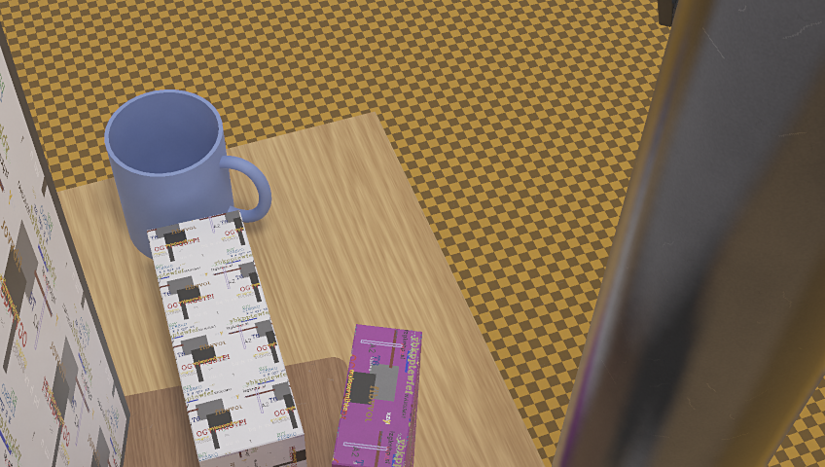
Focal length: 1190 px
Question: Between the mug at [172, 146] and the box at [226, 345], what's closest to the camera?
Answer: The box.

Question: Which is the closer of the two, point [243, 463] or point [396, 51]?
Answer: Point [243, 463].

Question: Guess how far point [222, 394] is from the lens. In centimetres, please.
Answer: 79.2 cm.

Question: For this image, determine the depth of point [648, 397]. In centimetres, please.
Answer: 36.2 cm.

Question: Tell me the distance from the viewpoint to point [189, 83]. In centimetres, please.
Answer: 232.5 cm.

